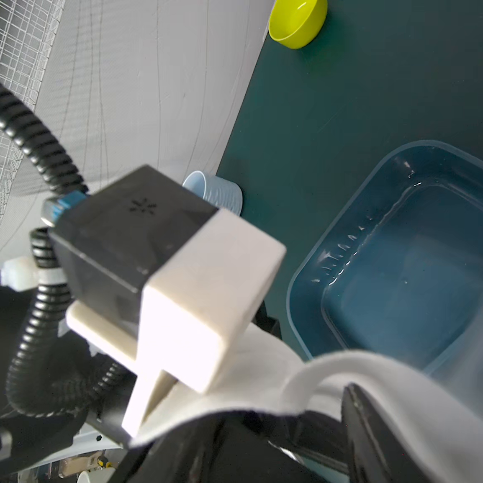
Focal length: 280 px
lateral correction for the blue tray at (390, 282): right
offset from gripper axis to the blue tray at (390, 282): right 13.8 cm and down 9.8 cm
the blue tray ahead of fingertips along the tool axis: 21.8 cm
